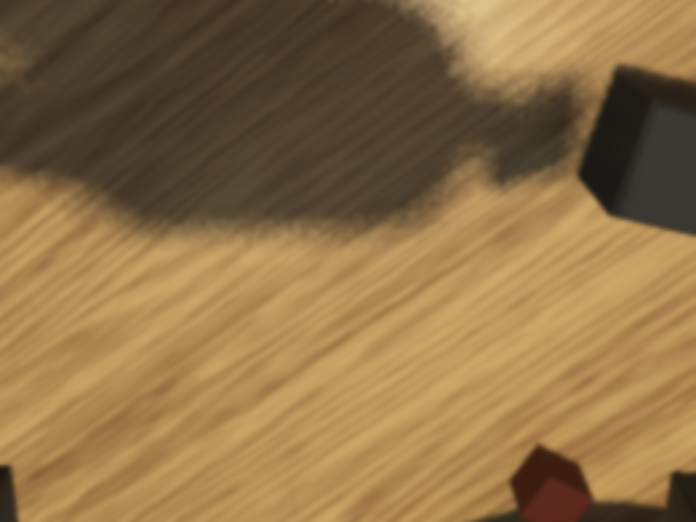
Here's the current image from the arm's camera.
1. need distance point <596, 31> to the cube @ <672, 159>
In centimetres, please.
about 4.4 centimetres
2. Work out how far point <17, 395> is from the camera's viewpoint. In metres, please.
about 0.290 metres
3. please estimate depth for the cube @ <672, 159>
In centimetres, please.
about 22.9 centimetres
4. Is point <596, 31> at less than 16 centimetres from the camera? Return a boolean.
false
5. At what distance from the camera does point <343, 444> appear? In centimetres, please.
about 30.3 centimetres
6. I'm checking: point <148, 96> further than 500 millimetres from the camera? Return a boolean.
false
